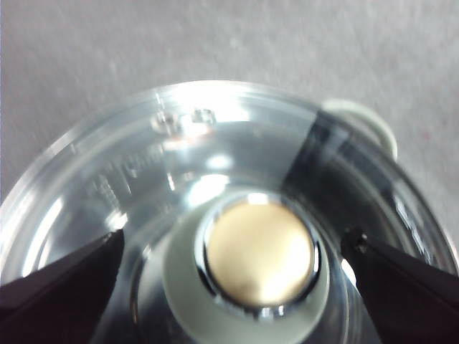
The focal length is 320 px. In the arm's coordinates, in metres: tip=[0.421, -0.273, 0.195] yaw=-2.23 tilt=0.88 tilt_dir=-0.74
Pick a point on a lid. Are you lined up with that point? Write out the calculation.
Lid: pixel (143, 165)
Where the gripper would land if lowered vertically: (234, 238)
Gap right in the picture: about -0.057 m
Gap up in the picture: about 0.076 m
Picture right, in the arm's axes = (cos(yaw), sin(yaw)) = (cos(-2.23), sin(-2.23)) = (-0.612, -0.790)
Picture up, in the arm's axes = (-sin(yaw), cos(yaw)) = (0.790, -0.612)
Move = gap right * picture right + gap up * picture up = -0.057 * (-0.612, -0.790) + 0.076 * (0.790, -0.612) = (0.095, -0.001) m
Goal = tip + move = (0.421, -0.273) + (0.095, -0.001) = (0.516, -0.274) m
Length of the move = sqrt(0.095^2 + (-0.001)^2) = 0.095 m
Lined up (within 0.02 m)? 0.095 >= 0.02, so no
